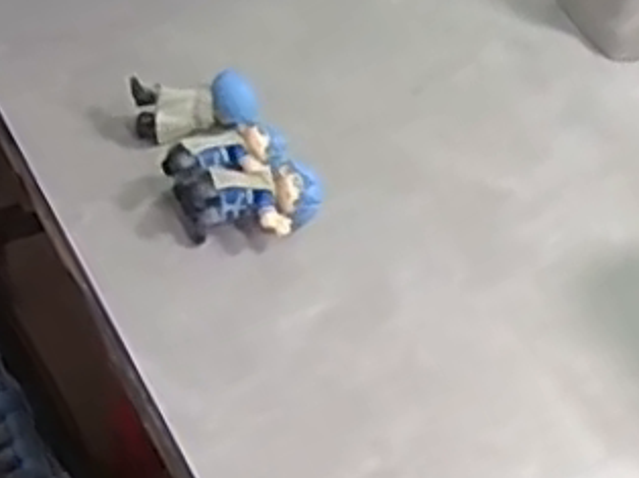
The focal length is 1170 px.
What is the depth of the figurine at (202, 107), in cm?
58.8
